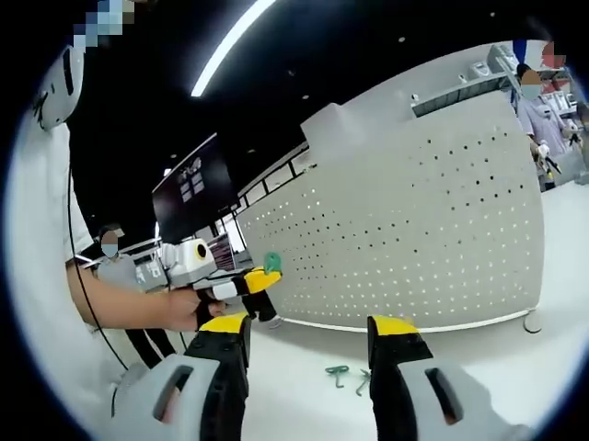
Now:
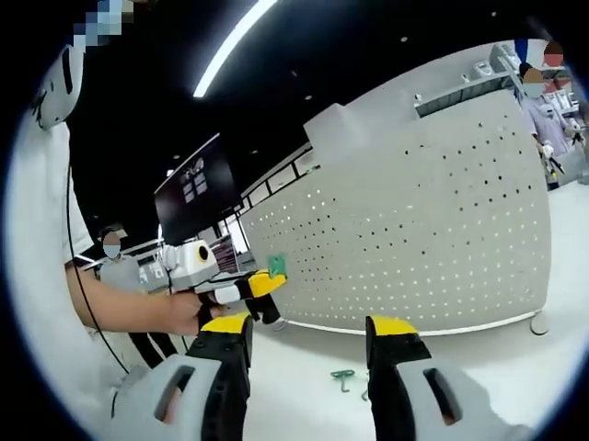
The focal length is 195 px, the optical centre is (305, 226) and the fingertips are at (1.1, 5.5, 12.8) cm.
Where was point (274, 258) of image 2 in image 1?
[270, 256]
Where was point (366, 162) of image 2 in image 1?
[361, 162]
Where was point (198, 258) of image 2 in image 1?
[196, 256]
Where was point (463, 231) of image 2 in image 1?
[455, 231]
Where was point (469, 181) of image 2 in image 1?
[461, 181]
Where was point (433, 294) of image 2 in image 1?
[425, 292]
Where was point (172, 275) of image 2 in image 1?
[171, 272]
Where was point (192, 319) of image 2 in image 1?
[191, 315]
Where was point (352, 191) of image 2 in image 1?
[348, 190]
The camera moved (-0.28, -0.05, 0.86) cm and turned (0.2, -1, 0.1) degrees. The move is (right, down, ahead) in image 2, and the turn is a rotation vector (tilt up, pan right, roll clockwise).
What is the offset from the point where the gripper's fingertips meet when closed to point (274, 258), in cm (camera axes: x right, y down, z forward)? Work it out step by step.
Same point in image 1: (270, 256)
Lens distortion: small
Without the rotation = (270, 256) rotated by (-0.2, 1, -0.1) degrees = (274, 257)
Parallax in y = 257 − 258 = -1 px, too small to triangulate
Depth ≈ 25.9 cm
Right of the camera = (x − centre x) × depth ÷ focal length = (274 − 305) × 25.9 ÷ 195 = -4.1 cm
Down from the camera = (y − centre y) × depth ÷ focal length = (258 − 226) × 25.9 ÷ 195 = 4.3 cm
Offset = (right, down, depth) − fingertips = (-4.1, 4.3, 25.9) − (1.1, 5.5, 12.8) = (-5.2, -1.2, 13.1) cm
Between the fingers? no
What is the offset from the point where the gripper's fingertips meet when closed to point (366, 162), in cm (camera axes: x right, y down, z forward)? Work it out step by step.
Same point in image 1: (361, 162)
Lens distortion: small
Without the rotation = (361, 162) rotated by (-0.2, 1, -0.1) degrees = (365, 162)
Parallax in x = 365 − 366 = -1 px, too small to triangulate
Depth ≈ 29.2 cm
Right of the camera ≈ 10.0 cm
Down from the camera ≈ -10.4 cm
Offset = (right, down, depth) − fingertips = (10.0, -10.4, 29.2) − (1.1, 5.5, 12.8) = (8.9, -15.9, 16.4) cm
Between the fingers? no
